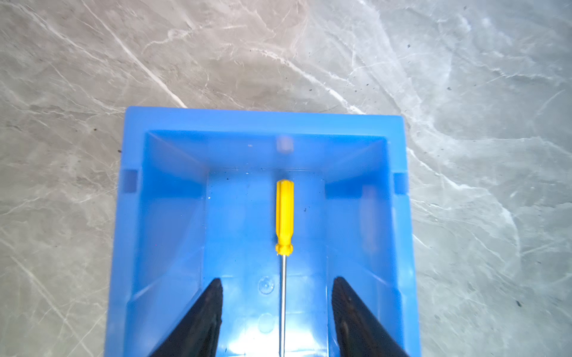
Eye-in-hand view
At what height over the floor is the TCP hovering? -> Roughly 11.8 cm.
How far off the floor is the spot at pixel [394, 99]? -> Roughly 0.0 cm.
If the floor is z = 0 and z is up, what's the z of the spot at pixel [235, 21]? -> Roughly 0.0 cm.
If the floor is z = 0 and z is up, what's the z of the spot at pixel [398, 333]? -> Roughly 10.9 cm.
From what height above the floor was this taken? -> Roughly 21.7 cm.
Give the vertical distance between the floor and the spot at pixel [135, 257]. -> Roughly 11.0 cm.
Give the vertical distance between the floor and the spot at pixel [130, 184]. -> Roughly 11.1 cm.
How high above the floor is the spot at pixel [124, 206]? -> Roughly 11.1 cm.
